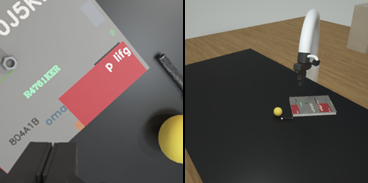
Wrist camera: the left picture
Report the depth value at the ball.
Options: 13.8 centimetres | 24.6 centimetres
24.6 centimetres
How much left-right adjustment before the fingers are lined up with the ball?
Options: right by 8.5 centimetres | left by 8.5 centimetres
right by 8.5 centimetres
